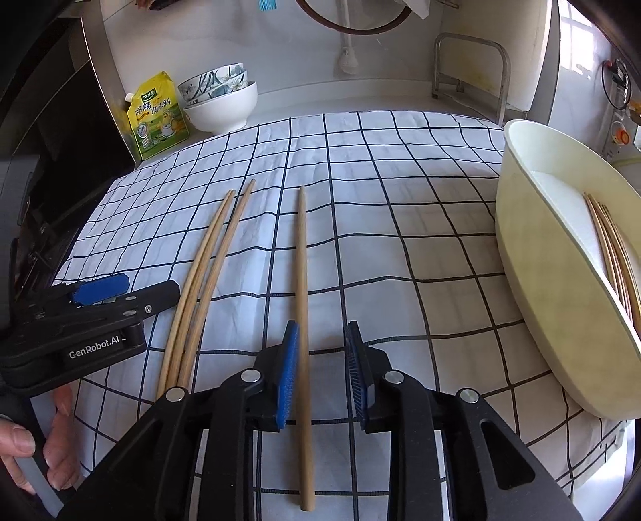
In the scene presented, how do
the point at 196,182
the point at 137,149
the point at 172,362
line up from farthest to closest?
1. the point at 137,149
2. the point at 196,182
3. the point at 172,362

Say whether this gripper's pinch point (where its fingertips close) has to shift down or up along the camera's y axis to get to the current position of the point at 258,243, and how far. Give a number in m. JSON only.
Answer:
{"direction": "up", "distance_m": 0.058}

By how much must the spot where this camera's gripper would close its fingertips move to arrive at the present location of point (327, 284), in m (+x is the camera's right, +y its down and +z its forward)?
(0.002, -0.030, 0.024)

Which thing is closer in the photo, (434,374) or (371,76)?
(434,374)

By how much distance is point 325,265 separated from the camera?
0.162 metres

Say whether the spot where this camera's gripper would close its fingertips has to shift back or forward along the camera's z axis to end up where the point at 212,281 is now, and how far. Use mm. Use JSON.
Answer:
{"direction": "forward", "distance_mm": 34}

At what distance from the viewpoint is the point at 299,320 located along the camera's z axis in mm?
140

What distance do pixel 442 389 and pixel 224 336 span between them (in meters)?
0.127

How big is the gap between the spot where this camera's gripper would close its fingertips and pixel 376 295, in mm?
41

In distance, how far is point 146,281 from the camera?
0.177m

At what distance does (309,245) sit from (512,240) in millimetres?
138

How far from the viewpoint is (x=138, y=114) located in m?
0.322

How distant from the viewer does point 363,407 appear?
0.226 ft

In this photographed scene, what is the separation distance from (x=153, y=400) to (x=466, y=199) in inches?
11.47

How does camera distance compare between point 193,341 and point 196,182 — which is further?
point 196,182

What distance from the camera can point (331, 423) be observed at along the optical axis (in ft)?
0.342

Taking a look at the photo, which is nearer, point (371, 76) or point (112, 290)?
point (112, 290)

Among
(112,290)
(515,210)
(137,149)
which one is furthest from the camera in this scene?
(137,149)

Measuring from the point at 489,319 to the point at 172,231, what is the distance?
0.275 meters

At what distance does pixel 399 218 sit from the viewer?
7.14 inches

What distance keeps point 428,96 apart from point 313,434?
607mm

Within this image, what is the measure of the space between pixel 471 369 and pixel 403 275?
7.2 centimetres

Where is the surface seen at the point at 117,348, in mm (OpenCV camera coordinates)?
(-96, 35, 81)

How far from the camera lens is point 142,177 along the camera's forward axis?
31.0 cm

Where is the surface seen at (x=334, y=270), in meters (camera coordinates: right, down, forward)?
(0.008, -0.002, 0.158)

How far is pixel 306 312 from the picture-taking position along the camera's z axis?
14.4 centimetres

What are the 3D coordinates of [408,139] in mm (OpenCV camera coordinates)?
(108, -168, 262)
